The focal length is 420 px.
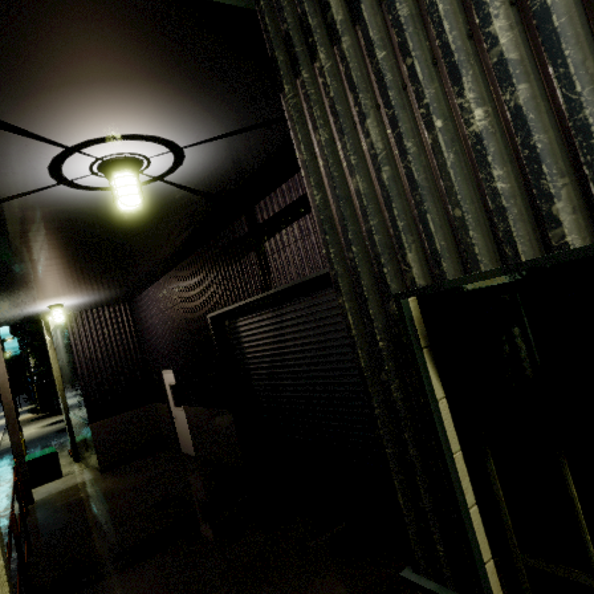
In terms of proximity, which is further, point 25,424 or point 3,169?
point 25,424

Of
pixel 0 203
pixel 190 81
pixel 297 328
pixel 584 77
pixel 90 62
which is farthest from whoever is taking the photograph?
pixel 297 328

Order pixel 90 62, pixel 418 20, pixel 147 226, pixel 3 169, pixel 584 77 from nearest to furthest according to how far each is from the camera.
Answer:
pixel 584 77
pixel 418 20
pixel 90 62
pixel 3 169
pixel 147 226

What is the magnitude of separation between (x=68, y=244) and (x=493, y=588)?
617cm

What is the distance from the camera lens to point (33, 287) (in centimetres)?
803

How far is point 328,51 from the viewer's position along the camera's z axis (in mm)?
2106

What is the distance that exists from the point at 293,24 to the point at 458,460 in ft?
7.79

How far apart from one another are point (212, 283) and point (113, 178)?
15.3 feet

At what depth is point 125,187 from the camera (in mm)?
3914

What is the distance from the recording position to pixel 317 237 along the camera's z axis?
5585mm

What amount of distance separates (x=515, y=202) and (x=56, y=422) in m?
40.7

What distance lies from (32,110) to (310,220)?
11.3 ft

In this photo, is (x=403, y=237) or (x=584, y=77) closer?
(x=584, y=77)

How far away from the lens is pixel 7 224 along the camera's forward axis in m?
4.67

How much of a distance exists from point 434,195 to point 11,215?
454 cm

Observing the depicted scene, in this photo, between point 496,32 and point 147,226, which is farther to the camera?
point 147,226

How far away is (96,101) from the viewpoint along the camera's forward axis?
2.93 metres

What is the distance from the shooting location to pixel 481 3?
149cm

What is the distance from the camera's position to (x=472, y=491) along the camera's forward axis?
201 cm

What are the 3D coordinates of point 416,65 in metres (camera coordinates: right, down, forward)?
(0.49, -0.96, 1.74)

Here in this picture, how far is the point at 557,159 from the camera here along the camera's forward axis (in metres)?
1.41

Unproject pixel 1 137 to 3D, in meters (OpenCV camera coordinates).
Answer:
(-2.18, -1.18, 3.03)

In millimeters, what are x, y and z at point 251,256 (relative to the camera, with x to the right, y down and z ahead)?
(-775, -688, 7054)
